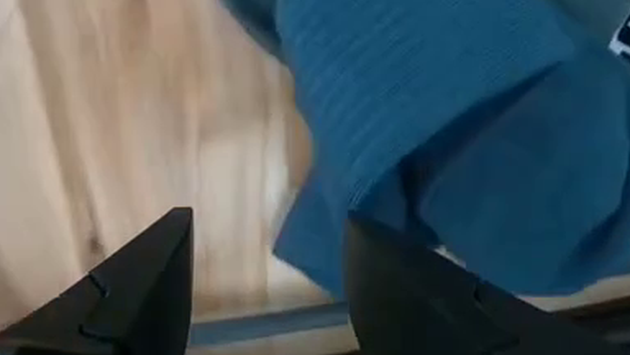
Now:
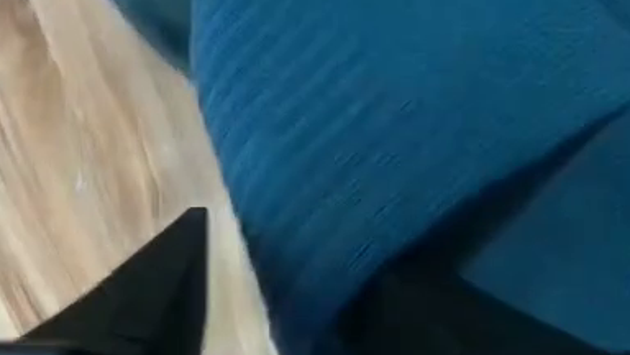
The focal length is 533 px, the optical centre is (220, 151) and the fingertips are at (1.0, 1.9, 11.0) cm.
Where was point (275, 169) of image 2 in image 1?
[347, 86]
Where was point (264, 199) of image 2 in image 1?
[336, 108]
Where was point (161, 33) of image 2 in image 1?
out of view
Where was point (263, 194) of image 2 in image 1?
[336, 104]
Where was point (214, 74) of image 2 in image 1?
[295, 14]
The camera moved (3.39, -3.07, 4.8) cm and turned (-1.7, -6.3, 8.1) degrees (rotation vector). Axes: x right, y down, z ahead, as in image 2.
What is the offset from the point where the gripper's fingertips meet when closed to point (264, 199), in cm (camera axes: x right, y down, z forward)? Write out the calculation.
In image 1: (336, 108)
Lens distortion: small
With the camera's turn undone = (336, 108) rotated by (1.7, 6.3, -8.1) degrees = (391, 70)
Shift in y = 70 - 199 = -129 px
Pixels from centre = 70 - 151 = -81 px
Depth = (focal length · move down - pixels from centre · move ahead) / shift = (533 · (-3.07) - (-81) · 4.8) / (-129) = (-1636.31 - (-388.8)) / (-129) = -1247.51 / (-129) = 9.7 cm
Right of the camera = (x - centre x) · depth / focal length = (264 - 220) · 9.7 / 533 = 0.8 cm
Down from the camera = (y - centre y) · depth / focal length = (199 - 151) · 9.7 / 533 = 0.9 cm
Offset = (right, down, depth) - fingertips = (0.8, 0.9, 9.7) - (1.0, 1.9, 11.0) = (-0.2, -1.0, -1.3) cm
If I closed now, would that point be between the fingertips? maybe
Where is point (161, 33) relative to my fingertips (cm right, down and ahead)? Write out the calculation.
In image 1: out of view, so can't triangulate
Depth ≈ 13.9 cm
Right of the camera = (x - centre x) · depth / focal length = (161 - 220) · 13.9 / 533 = -1.5 cm
Down from the camera = (y - centre y) · depth / focal length = (33 - 151) · 13.9 / 533 = -3.1 cm
Offset = (right, down, depth) - fingertips = (-1.5, -3.1, 13.9) - (1.0, 1.9, 11.0) = (-2.5, -5.0, 2.9) cm
If I closed now, would that point be between the fingertips? no
